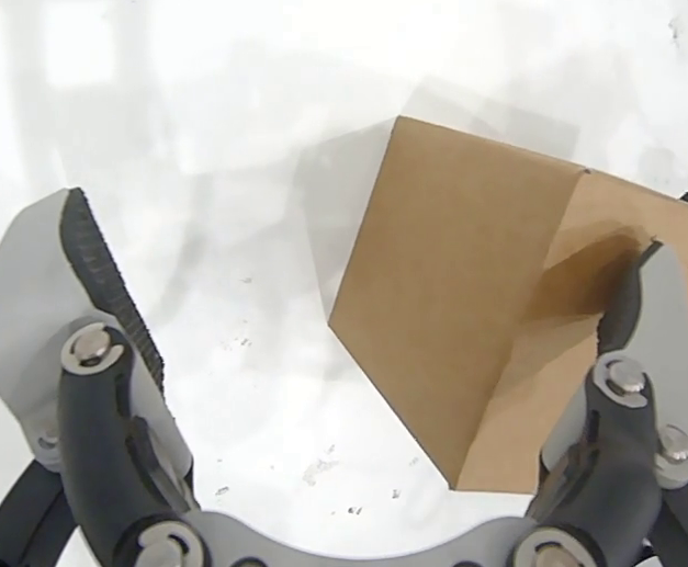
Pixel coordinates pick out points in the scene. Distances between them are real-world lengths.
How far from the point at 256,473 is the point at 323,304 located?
0.07 metres

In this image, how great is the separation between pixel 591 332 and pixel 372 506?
15.6cm

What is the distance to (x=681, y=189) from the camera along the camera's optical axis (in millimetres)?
248

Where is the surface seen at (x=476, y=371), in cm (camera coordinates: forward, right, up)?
(12.9, 3.2, -2.1)

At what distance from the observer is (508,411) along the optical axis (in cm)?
12.8

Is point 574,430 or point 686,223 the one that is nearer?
point 574,430

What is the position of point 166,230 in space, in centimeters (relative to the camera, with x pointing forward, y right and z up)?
(15.6, -5.3, 1.6)

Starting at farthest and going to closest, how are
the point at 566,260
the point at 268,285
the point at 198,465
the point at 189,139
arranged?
the point at 198,465 > the point at 268,285 > the point at 189,139 > the point at 566,260

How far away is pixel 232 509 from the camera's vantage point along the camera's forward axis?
214 mm

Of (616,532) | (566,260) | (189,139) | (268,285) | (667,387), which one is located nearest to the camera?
(616,532)

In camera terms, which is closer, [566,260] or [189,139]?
[566,260]

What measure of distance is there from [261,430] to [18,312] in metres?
0.12

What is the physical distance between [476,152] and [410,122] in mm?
36

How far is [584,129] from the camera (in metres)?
0.21

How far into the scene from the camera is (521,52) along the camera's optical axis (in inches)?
7.07

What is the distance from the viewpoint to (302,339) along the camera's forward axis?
0.19 metres

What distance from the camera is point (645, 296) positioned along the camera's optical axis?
0.346 ft

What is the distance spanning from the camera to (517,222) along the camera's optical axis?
120 mm

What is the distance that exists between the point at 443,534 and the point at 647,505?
8.81 inches

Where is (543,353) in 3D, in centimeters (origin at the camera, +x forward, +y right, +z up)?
(12.5, 4.7, -1.6)

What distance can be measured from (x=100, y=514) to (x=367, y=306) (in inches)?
4.44

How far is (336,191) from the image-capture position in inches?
6.84

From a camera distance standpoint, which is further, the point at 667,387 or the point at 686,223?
the point at 686,223
